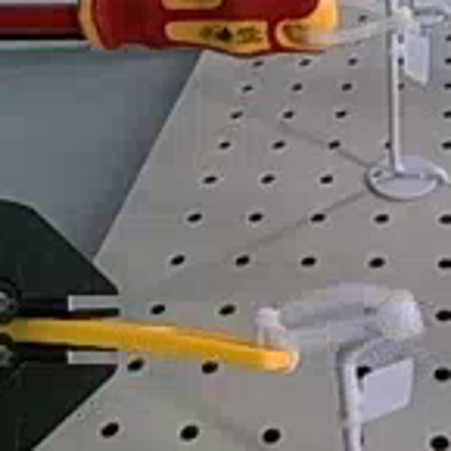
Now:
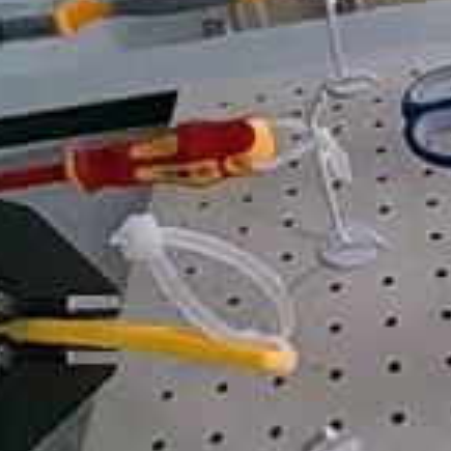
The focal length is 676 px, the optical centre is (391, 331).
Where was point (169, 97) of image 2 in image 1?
hidden
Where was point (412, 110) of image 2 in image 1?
out of view
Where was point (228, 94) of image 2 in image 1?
hidden
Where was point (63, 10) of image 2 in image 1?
out of view
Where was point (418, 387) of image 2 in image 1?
out of view
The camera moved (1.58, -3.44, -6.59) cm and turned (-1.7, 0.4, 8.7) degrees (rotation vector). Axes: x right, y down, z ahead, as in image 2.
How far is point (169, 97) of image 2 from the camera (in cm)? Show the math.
In image 1: hidden, so can't triangulate
Depth by eye ≈ 53.3 cm
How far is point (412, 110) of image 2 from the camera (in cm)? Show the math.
In image 1: out of view, so can't triangulate
Depth by eye ≈ 31.1 cm
